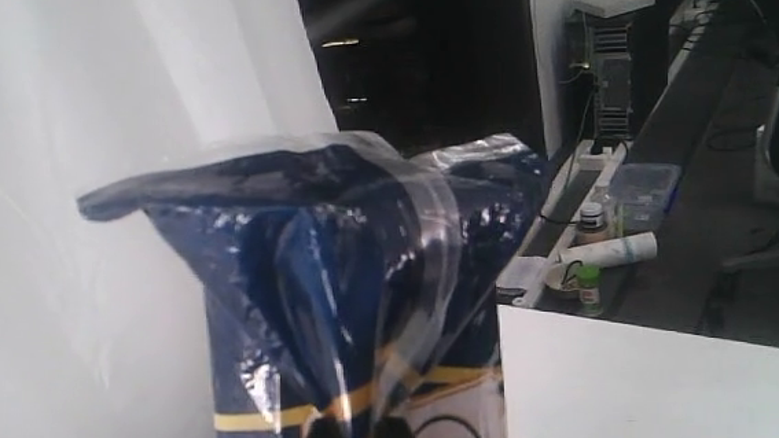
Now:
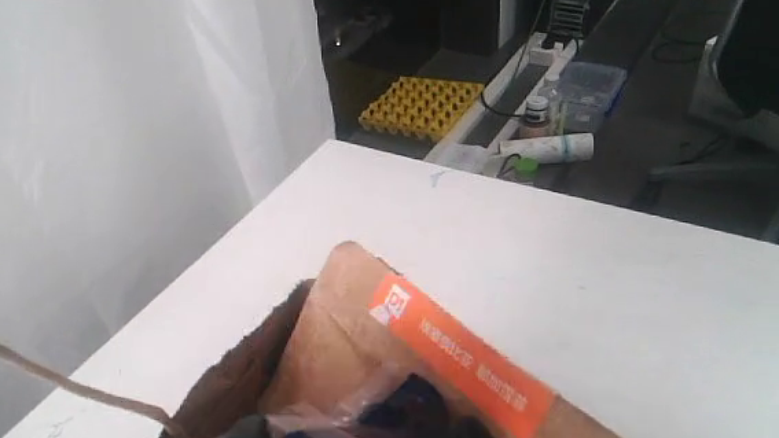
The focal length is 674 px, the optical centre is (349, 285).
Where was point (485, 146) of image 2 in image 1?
[545, 256]
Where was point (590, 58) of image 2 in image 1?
[640, 158]
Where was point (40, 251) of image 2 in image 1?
[113, 427]
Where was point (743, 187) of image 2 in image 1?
out of view
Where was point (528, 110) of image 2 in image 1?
[583, 217]
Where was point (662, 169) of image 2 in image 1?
[734, 260]
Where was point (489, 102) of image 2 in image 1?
[545, 212]
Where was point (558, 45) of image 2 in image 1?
[607, 150]
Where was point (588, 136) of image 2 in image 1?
[649, 235]
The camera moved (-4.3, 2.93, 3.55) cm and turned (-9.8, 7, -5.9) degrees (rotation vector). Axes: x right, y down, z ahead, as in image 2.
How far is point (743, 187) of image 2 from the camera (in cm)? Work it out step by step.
Match in image 1: out of view, so can't triangulate
Depth ~ 192.2 cm
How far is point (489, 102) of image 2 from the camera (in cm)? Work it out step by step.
Match in image 1: (545, 212)
Lens distortion: small
With the camera's turn undone = (545, 212) rotated by (9.8, -7, 5.9) degrees = (475, 113)
Shift in x = 475 - 489 = -14 px
Pixels from centre = 475 - 349 = 126 px
Depth = (focal length * move right - pixels from centre * move ahead) / shift = (674 * (-4.3) - 126 * 3.55) / (-14) = (-2898.2 - 447.3) / (-14) = -3345.5 / (-14) = 239.0 cm
